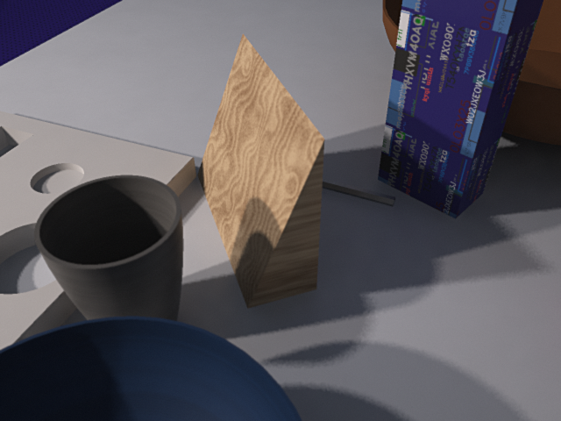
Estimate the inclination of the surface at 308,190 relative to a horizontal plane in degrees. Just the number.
90

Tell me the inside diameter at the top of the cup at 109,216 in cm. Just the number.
4.8

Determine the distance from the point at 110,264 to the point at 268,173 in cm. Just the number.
8.3

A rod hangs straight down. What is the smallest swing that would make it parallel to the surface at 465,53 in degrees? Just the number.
0

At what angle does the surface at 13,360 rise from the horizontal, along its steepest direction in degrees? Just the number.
82

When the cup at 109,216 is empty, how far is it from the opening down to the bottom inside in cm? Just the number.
5.3

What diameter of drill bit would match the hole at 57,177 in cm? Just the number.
2.9

